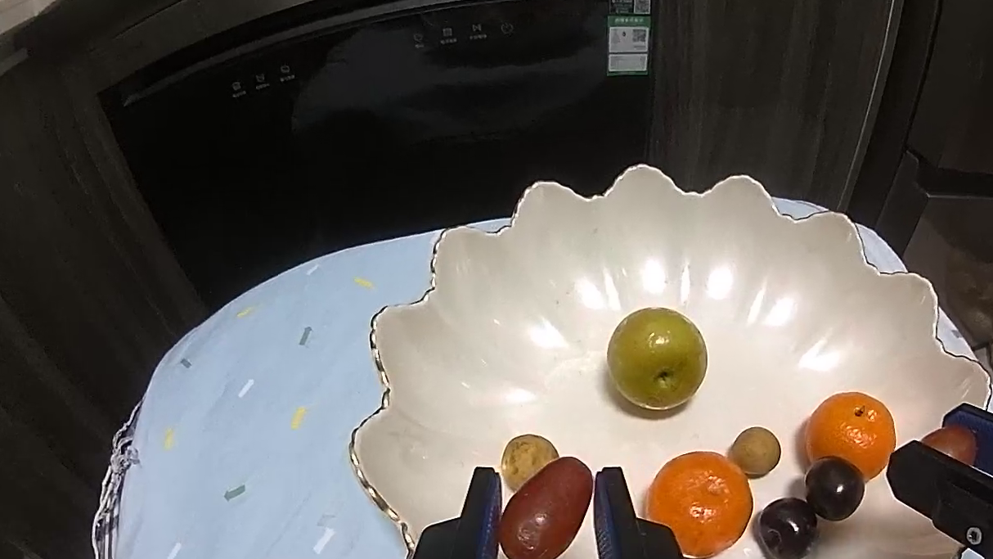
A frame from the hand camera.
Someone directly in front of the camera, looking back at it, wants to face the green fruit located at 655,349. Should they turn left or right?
left
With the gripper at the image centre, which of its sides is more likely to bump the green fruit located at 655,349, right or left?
right
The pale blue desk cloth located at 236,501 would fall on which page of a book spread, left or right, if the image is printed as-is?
left
